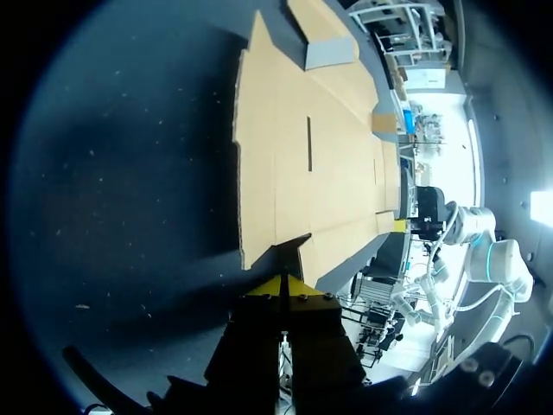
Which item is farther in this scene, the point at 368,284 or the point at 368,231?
the point at 368,284

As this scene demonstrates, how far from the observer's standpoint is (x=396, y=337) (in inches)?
124.74

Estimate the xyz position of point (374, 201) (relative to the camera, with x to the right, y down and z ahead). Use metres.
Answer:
(0.135, -0.017, 0.249)

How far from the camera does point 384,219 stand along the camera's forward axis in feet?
0.89

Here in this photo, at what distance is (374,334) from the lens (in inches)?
137.04

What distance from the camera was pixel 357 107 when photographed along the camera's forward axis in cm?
19.7

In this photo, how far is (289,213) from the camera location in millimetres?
109

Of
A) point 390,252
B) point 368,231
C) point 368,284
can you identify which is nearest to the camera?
point 368,231

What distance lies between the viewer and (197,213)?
0.233 ft

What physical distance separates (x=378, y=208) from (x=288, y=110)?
234 millimetres

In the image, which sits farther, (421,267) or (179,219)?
(421,267)

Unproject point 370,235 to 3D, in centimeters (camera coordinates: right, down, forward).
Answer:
(12.3, 3.2, 23.9)

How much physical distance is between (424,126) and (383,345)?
5.45 metres

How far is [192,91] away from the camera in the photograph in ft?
0.20

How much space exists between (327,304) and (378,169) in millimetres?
263

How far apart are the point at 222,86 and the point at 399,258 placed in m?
1.29

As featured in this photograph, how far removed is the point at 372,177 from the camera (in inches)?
9.47

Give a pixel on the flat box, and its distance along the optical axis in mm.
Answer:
[319,172], 134 mm
